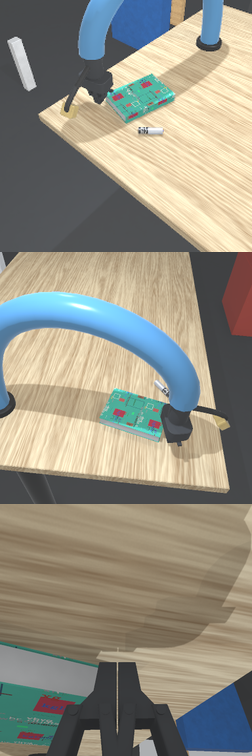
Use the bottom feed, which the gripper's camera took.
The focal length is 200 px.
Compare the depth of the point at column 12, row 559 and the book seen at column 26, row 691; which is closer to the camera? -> From the camera's viewpoint, the closer of the point at column 12, row 559 and the book seen at column 26, row 691 is the point at column 12, row 559.
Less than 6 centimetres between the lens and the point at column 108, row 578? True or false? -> False
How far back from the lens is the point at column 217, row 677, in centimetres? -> The camera is separated from the point at column 217, row 677 by 16.8 centimetres.
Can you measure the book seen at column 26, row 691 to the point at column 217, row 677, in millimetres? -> distance from the book seen at column 26, row 691 to the point at column 217, row 677 is roughly 142 millimetres
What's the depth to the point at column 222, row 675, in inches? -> Looking through the camera, the point at column 222, row 675 is about 6.5 inches away.
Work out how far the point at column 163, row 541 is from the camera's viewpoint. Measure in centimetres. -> The point at column 163, row 541 lies at roughly 7.7 centimetres from the camera.
